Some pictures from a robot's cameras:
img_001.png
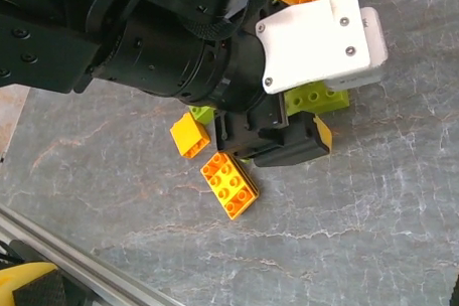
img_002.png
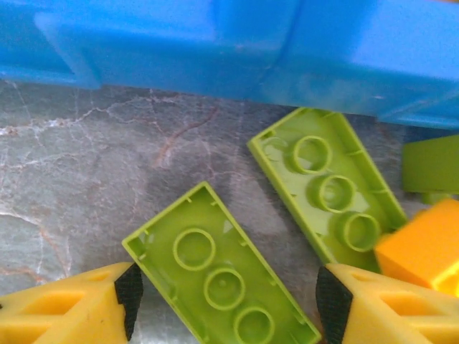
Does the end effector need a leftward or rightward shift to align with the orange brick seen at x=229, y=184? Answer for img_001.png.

left

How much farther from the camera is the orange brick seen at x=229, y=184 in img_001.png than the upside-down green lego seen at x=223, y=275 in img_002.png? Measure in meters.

0.267 meters

